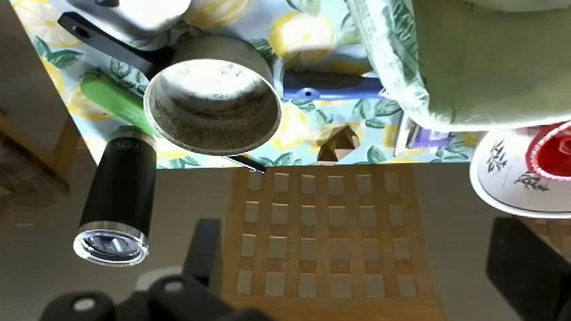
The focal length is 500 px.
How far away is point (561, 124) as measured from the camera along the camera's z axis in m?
0.621

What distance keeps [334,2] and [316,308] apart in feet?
1.777

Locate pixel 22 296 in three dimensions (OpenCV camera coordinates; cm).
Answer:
(-79.8, 41.1, 147.3)

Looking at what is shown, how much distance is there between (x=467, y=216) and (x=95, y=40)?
105.7 centimetres

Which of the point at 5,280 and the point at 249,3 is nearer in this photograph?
the point at 249,3

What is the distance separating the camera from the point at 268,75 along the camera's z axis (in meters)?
0.579

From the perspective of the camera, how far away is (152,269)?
4.834ft

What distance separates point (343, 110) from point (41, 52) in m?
0.380

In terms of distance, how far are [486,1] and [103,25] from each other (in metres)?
0.369

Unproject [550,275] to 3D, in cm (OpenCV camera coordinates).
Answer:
(6.7, 2.9, 12.9)

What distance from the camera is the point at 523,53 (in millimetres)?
387

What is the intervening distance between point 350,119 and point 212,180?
1.005 m

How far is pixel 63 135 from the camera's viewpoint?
1464 mm

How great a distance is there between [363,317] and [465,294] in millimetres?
467

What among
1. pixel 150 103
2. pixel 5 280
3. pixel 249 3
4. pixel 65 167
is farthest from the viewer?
pixel 5 280

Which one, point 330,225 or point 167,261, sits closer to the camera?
point 330,225

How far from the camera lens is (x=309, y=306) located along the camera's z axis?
0.874 meters

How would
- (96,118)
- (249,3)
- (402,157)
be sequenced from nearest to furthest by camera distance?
(249,3)
(96,118)
(402,157)

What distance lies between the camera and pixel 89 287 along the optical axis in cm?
146.5

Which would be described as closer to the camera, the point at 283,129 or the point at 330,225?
the point at 283,129

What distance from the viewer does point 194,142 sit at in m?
0.657

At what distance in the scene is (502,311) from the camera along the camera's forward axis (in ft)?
3.879

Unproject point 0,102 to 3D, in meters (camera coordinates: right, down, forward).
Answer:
(-1.002, -0.203, 1.721)
